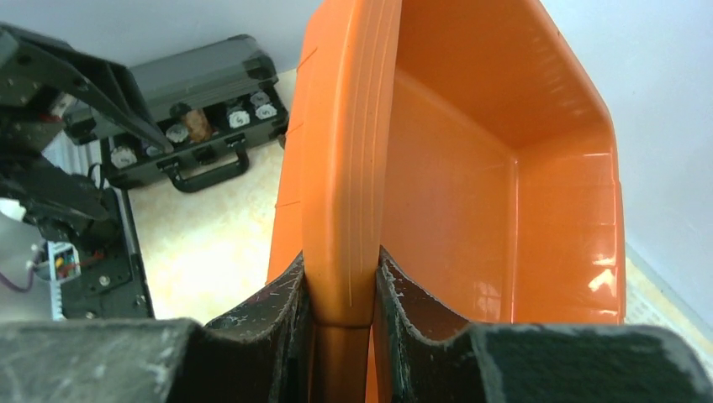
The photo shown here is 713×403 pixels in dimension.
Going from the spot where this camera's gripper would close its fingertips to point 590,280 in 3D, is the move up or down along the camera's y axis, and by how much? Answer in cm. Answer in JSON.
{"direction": "down", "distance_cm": 5.2}

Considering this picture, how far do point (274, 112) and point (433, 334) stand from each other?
670mm

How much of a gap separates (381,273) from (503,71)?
25.4cm

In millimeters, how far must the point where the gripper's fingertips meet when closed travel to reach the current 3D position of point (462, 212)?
194

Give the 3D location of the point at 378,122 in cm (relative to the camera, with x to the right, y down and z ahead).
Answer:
(0.7, -2.7, 12.1)

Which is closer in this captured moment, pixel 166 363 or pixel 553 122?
pixel 166 363

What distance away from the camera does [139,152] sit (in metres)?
0.631

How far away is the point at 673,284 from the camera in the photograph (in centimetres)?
55.3

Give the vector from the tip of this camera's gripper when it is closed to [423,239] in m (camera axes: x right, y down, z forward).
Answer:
(0.055, 0.007, 0.128)

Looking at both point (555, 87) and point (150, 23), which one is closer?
point (555, 87)

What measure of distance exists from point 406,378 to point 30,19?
2.665ft

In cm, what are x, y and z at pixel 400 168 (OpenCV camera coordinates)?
(3.3, -2.7, 27.3)

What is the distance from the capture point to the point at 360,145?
11.5 cm

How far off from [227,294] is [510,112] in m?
0.465

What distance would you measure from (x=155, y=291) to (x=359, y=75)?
0.573 meters

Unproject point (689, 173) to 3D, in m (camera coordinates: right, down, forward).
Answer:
(0.446, -0.041, 0.481)

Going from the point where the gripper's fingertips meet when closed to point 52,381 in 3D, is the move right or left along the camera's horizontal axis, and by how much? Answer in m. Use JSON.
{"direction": "left", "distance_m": 0.022}

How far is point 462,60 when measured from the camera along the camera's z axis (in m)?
0.285

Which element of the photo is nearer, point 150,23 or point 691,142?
point 691,142

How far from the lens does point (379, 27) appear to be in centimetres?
12.5

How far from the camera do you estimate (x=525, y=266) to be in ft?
1.190

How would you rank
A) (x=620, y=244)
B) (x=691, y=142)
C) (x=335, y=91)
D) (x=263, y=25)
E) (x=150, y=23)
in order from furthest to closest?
(x=263, y=25)
(x=150, y=23)
(x=691, y=142)
(x=620, y=244)
(x=335, y=91)

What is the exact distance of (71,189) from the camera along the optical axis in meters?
0.320

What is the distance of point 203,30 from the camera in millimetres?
717

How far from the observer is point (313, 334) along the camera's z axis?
11.1cm

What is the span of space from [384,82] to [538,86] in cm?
25.3

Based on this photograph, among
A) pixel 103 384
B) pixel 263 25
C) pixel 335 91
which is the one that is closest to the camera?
pixel 103 384
